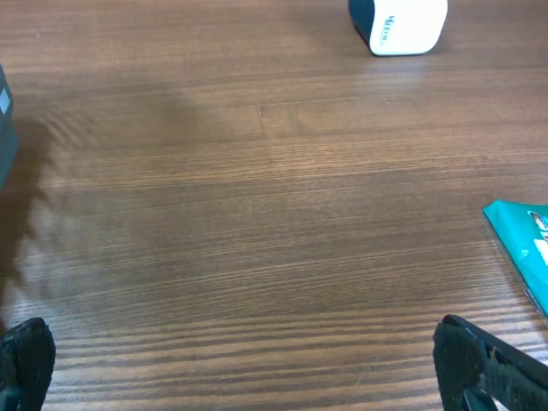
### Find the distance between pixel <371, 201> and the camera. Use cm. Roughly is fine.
31

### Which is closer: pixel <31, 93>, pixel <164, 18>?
pixel <31, 93>

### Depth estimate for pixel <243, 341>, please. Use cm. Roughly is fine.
23

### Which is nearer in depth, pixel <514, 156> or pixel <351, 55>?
pixel <514, 156>

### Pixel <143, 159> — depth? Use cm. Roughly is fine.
32

